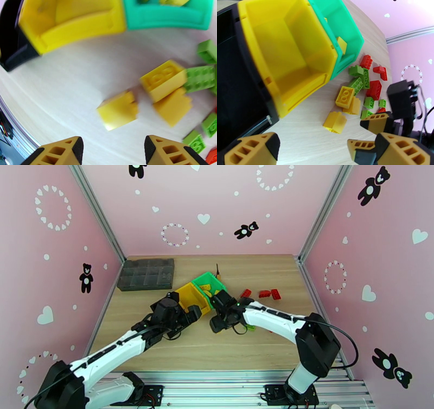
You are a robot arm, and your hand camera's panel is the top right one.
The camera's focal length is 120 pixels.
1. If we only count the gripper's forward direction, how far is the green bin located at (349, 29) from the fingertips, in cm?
That'd be 23.3 cm.
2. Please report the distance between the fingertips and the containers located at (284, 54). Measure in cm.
Around 17.5 cm, I'd say.
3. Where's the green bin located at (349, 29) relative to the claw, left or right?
I'm going with right.
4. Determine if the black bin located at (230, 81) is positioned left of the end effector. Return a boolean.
true
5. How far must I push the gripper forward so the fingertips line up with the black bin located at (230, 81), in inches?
2.4 in in the pointing direction.
